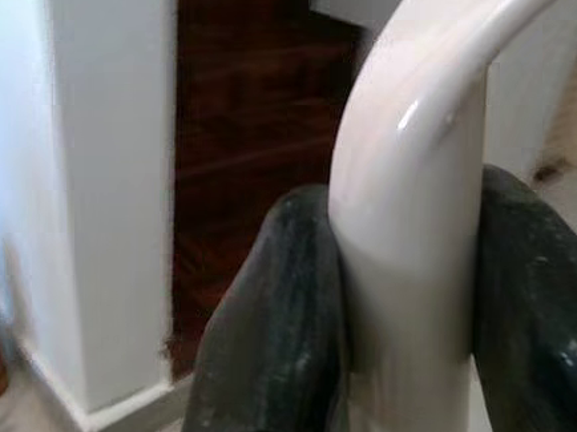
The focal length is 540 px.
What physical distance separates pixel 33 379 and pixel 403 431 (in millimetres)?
1091

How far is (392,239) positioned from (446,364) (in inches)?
0.98

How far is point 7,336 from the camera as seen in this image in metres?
1.05

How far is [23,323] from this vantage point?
1.02 metres

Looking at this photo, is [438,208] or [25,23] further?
[25,23]

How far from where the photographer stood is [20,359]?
1.04 meters

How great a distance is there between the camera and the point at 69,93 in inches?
24.13

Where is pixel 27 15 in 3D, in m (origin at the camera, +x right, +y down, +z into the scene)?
(-0.293, -0.227, 0.624)

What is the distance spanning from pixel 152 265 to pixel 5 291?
0.39 metres

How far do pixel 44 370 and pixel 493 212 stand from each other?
1.05 m

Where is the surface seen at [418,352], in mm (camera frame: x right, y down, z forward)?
(19, 19, 75)

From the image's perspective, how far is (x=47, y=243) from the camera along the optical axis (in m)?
0.82

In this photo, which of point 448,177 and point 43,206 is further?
point 43,206

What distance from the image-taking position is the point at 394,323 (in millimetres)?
72

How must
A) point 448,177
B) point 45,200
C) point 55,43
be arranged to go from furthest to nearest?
point 45,200
point 55,43
point 448,177

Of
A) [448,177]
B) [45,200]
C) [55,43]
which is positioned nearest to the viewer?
[448,177]

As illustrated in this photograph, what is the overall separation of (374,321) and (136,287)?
0.77m

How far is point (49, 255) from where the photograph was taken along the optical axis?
2.705 feet

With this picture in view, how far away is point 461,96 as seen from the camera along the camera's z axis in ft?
0.19

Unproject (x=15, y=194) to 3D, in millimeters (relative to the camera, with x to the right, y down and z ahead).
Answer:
(-412, -33, 848)

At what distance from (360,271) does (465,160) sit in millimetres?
19

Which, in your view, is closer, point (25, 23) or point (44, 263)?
point (25, 23)

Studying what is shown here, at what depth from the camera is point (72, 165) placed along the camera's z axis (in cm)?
66.6
